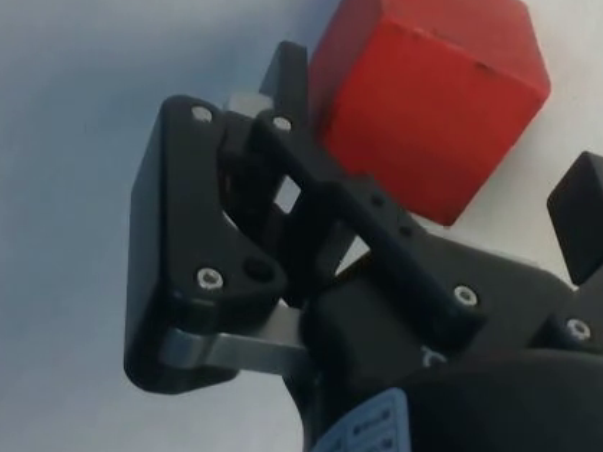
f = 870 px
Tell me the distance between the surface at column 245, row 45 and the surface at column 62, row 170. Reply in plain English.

distance from the surface at column 245, row 45 to the surface at column 62, row 170 is roughly 8.1 cm

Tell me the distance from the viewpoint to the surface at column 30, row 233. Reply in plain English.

Measured from the camera, the surface at column 30, row 233 is 32.2 cm away.

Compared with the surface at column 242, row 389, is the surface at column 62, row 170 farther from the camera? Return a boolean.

False

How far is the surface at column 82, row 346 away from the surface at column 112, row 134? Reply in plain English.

As the crow flies, the surface at column 82, row 346 to the surface at column 112, row 134 is 10.8 cm.

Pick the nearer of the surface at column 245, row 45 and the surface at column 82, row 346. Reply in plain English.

The nearer to the camera, of the surface at column 245, row 45 and the surface at column 82, row 346, is the surface at column 245, row 45.

